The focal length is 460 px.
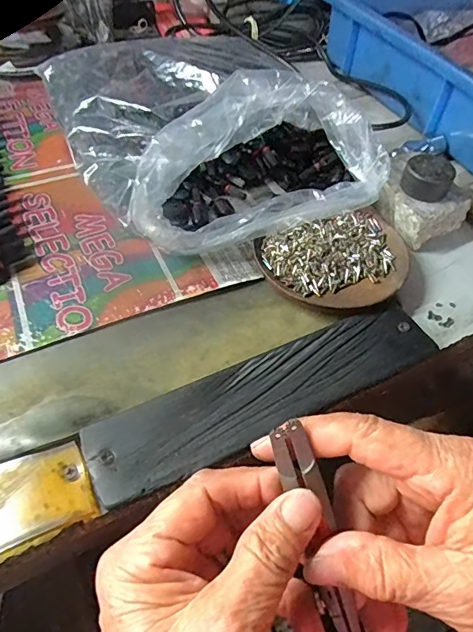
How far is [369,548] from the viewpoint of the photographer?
17.0 centimetres

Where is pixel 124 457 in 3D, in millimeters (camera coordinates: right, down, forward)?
(-61, 77, 249)

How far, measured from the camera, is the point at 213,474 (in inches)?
7.16

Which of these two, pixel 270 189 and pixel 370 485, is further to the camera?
pixel 270 189

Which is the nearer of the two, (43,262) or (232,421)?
(232,421)

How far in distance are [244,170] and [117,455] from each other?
0.895 feet

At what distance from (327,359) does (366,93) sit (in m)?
0.381

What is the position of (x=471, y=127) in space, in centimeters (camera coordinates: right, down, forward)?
(21.7, -17.4, 42.5)

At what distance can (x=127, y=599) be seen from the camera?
0.509 feet

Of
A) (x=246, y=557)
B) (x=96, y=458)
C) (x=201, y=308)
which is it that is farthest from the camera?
(x=201, y=308)

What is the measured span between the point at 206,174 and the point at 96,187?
94 mm

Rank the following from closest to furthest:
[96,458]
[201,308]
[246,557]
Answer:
[246,557] < [96,458] < [201,308]

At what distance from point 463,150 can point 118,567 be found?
1.506ft

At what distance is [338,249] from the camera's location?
346 mm

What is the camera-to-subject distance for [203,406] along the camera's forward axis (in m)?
0.270

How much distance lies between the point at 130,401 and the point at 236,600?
0.149 m

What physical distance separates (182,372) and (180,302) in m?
0.056

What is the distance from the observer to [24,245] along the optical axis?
0.354 meters

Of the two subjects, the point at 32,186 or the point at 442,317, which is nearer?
the point at 442,317

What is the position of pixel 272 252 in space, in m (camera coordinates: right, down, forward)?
(0.027, -0.048, 0.344)

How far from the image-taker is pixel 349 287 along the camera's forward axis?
336 mm

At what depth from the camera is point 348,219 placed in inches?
14.27

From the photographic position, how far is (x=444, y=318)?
33.5cm
